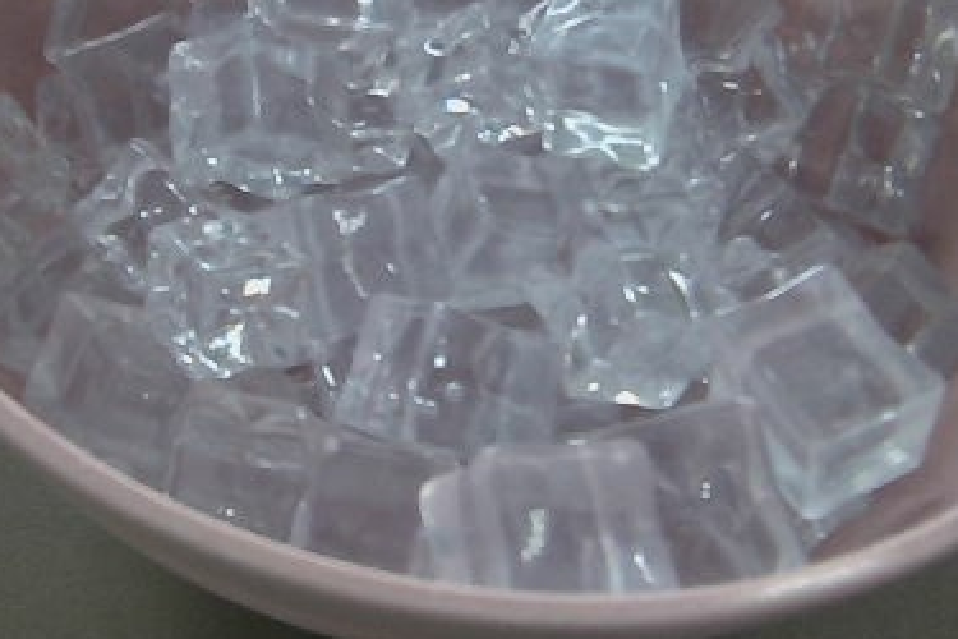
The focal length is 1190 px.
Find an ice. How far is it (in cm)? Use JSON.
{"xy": [560, 520], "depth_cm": 14.4}
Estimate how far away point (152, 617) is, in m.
0.212
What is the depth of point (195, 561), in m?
0.135
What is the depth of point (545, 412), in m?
0.168
